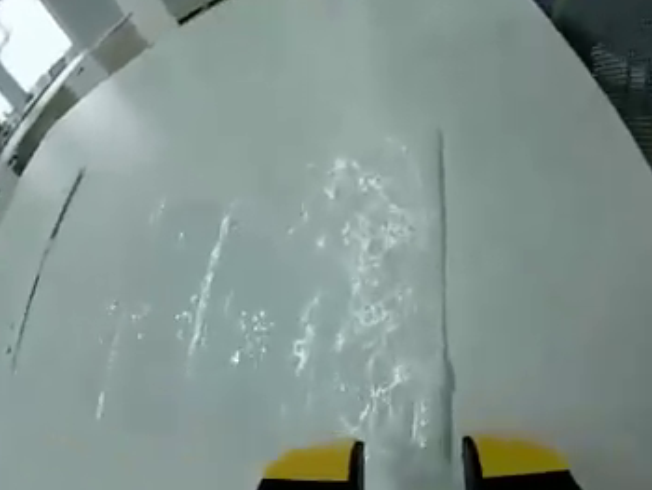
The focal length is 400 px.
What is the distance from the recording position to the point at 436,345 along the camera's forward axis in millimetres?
151

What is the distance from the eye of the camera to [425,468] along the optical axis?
0.13 meters

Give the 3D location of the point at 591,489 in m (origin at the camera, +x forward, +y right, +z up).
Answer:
(0.094, 0.087, -0.086)

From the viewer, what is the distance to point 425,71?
25.1 centimetres

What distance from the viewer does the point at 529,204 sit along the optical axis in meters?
0.16

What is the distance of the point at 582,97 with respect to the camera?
7.13 inches

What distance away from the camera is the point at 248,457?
0.16m

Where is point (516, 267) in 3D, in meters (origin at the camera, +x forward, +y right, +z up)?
(0.151, 0.080, -0.009)

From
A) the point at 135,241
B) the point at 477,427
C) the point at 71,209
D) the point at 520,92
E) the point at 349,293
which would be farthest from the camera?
the point at 71,209

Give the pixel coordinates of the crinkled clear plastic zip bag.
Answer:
(341, 284)

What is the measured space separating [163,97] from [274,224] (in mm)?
365

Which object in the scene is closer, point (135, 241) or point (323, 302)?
point (323, 302)

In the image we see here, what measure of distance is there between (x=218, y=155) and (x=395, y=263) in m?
0.19

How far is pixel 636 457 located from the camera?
0.297 feet

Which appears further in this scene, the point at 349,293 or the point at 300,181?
the point at 300,181

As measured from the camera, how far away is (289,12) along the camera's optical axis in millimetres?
450

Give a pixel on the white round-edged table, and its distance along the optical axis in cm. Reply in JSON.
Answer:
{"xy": [584, 293], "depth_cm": 13.1}

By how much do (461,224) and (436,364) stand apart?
67mm

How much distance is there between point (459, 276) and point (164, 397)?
0.575 ft
